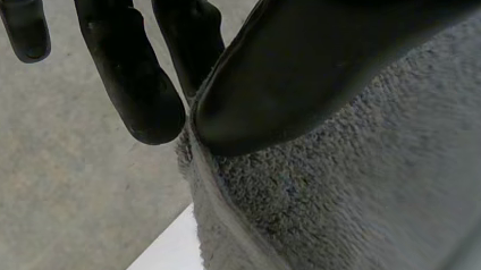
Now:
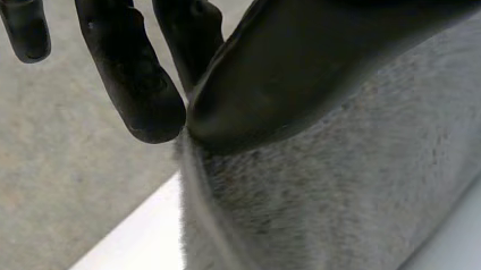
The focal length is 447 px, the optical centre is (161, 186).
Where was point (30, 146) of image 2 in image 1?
[78, 158]
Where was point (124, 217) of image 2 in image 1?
[171, 220]
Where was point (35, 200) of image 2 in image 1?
[87, 209]
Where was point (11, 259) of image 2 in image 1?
[68, 266]
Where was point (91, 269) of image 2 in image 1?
out of view
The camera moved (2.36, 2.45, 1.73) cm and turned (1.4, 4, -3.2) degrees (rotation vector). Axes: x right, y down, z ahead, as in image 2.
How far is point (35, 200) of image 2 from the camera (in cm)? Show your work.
In image 1: (87, 209)
Lens distortion: small
Corrected for the turn = (87, 209) rotated by (-1.4, -4, 3.2) degrees = (53, 215)
Parallax in x = 53 - 35 = 18 px
Pixels from centre = 53 - 161 = -108 px
Depth = (focal length × move right - pixels from centre × move ahead) / parallax = (447 × 2.36 - (-108) × 1.73) / 18 = (1054.92 - (-186.84)) / 18 = 1241.76 / 18 = 69.0 cm
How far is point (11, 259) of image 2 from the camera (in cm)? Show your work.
In image 1: (68, 266)
Lens distortion: small
Corrected for the turn = (68, 266) rotated by (-1.4, -4, 3.2) degrees = (30, 273)
Parallax in x = 30 - 11 = 19 px
Pixels from centre = 30 - 161 = -131 px
Depth = (focal length × move right - pixels from centre × move ahead) / parallax = (447 × 2.36 - (-131) × 1.73) / 19 = (1054.92 - (-226.63)) / 19 = 1281.55 / 19 = 67.5 cm
